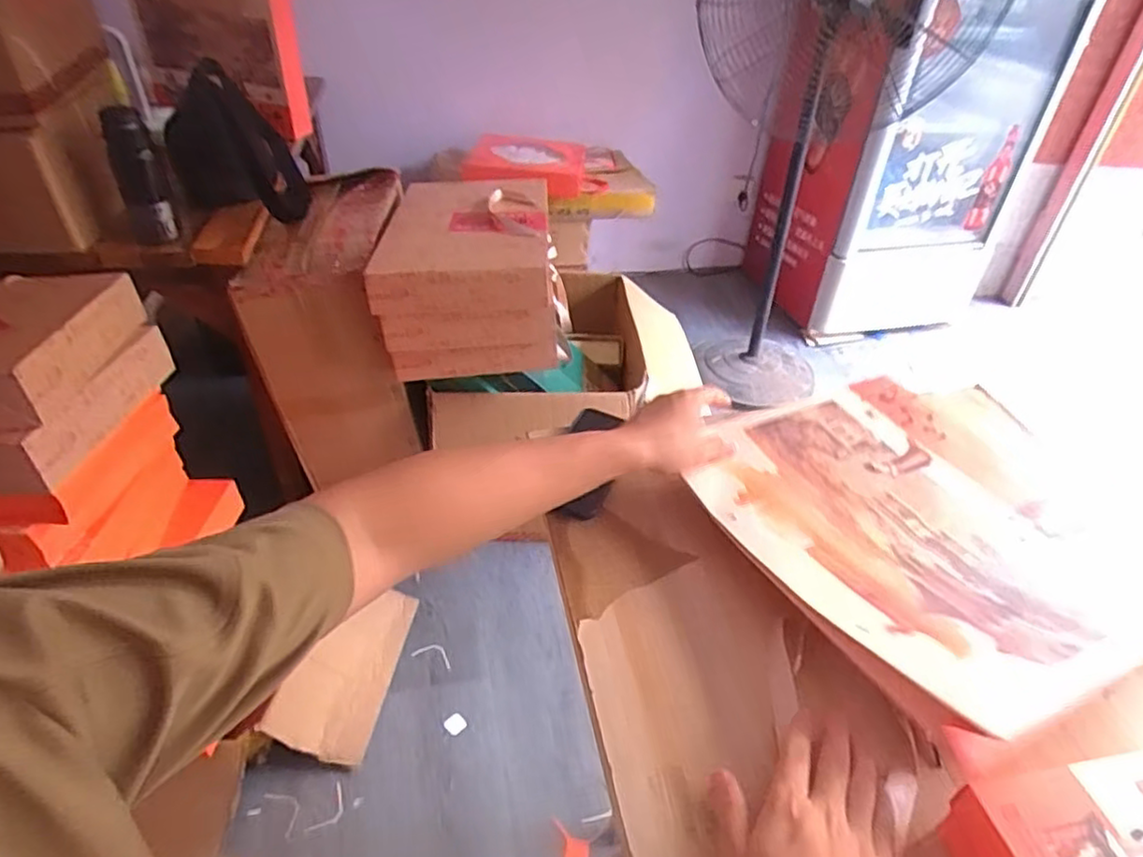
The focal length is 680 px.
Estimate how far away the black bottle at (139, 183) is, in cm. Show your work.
Endpoints: (120, 104), (160, 245)
True size ≈ 23.0 cm
Size in pixels = √((160 - 120)² + (245 - 104)²) = 147 px
Depth = focal length · true size / size in pixels = 680 · 23.0 / 147 = 106.4 cm
